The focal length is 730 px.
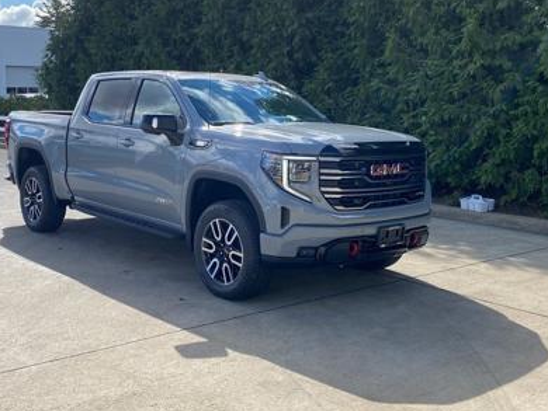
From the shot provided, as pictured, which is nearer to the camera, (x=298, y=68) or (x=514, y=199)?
(x=514, y=199)

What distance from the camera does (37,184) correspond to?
337 inches

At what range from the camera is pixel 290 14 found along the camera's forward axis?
12803mm

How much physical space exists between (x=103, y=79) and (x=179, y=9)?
854cm

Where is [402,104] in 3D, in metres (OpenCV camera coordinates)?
(1.99, -1.57, 11.36)

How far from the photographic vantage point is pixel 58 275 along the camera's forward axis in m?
6.76

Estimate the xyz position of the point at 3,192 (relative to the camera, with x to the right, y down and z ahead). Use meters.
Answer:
(-4.47, -0.21, 11.93)

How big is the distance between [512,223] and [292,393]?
6428mm

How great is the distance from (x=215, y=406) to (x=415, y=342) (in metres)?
1.73

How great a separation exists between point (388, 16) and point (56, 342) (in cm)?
848

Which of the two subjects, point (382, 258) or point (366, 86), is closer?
point (382, 258)

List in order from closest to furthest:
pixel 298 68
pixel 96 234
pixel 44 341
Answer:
pixel 44 341 < pixel 96 234 < pixel 298 68

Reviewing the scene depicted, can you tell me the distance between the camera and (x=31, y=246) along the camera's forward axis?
26.2ft

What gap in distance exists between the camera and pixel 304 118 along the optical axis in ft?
23.4

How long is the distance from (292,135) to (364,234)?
980 mm

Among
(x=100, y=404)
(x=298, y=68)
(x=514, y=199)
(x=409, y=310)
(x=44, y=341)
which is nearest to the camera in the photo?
(x=100, y=404)

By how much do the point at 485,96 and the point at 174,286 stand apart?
5.93 m

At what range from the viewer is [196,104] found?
666 centimetres

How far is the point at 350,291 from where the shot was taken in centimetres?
654

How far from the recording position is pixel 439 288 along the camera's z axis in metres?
6.66

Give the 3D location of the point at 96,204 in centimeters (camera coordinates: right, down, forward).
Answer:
(-189, -2, 771)

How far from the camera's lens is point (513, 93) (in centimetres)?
1011

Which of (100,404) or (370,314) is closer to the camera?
(100,404)
